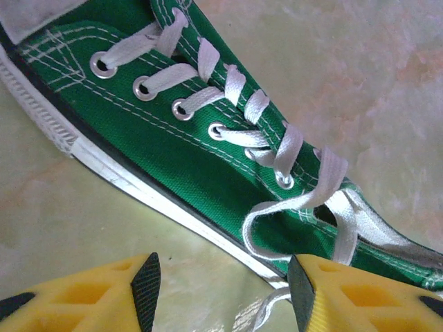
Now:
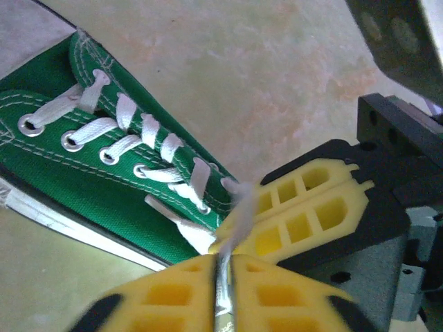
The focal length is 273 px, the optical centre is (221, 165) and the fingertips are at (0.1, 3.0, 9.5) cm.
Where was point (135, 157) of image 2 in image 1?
[213, 113]
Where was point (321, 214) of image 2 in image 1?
out of view
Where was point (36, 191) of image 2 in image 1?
[103, 141]
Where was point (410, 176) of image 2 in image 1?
out of view
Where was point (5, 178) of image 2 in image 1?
[73, 123]
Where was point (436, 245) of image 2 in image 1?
out of view
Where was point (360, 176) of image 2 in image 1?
out of view
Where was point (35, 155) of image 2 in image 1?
[105, 101]
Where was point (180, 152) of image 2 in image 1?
[269, 112]
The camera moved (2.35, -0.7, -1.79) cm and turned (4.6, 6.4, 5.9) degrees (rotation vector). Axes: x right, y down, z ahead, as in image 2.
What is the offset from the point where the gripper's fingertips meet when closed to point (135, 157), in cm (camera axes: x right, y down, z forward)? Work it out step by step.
Same point in image 1: (213, 113)
Lens distortion: small
With the camera's turn undone = (213, 113) rotated by (-4.6, -6.4, -5.9) degrees = (178, 138)
Parallax in x = 178 - 135 = 43 px
Pixels from centre = 178 - 221 = -43 px
Depth = (focal length * move right - pixels from centre * move ahead) / parallax = (273 * 2.35 - (-43) * (-1.79)) / 43 = (641.55 - 76.97) / 43 = 564.58 / 43 = 13.1 cm
Right of the camera = (x - centre x) * depth / focal length = (135 - 221) * 13.1 / 273 = -4.1 cm
Down from the camera = (y - centre y) * depth / focal length = (157 - 165) * 13.1 / 273 = -0.4 cm
Offset = (right, down, depth) - fingertips = (-4.1, -0.4, 13.1) - (0.1, 3.0, 9.5) = (-4.2, -3.4, 3.6) cm
If I closed now, would that point be between the fingertips? no
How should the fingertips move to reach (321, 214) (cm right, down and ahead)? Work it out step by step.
Same point in image 1: out of view, so can't triangulate
Estimated depth ~ 9.2 cm
Right of the camera = (x - centre x) * depth / focal length = (321 - 221) * 9.2 / 273 = 3.4 cm
Down from the camera = (y - centre y) * depth / focal length = (214 - 165) * 9.2 / 273 = 1.7 cm
Offset = (right, down, depth) - fingertips = (3.4, 1.7, 9.2) - (0.1, 3.0, 9.5) = (3.3, -1.3, -0.3) cm
If I closed now, would that point be between the fingertips? maybe
